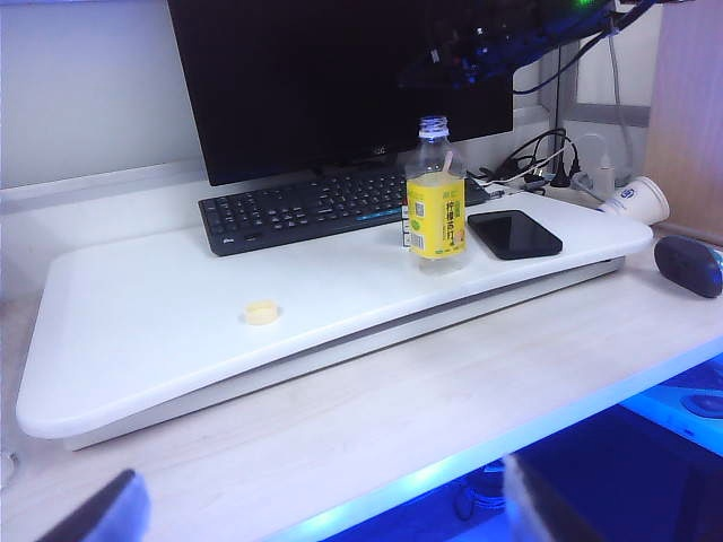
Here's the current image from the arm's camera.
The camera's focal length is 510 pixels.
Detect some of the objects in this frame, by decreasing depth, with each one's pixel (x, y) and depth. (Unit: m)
- black monitor: [275, 86]; 0.753 m
- black keyboard: [243, 221]; 0.752 m
- white paper cup: [642, 200]; 0.740 m
- black smartphone: [513, 234]; 0.668 m
- plastic bottle: [435, 172]; 0.552 m

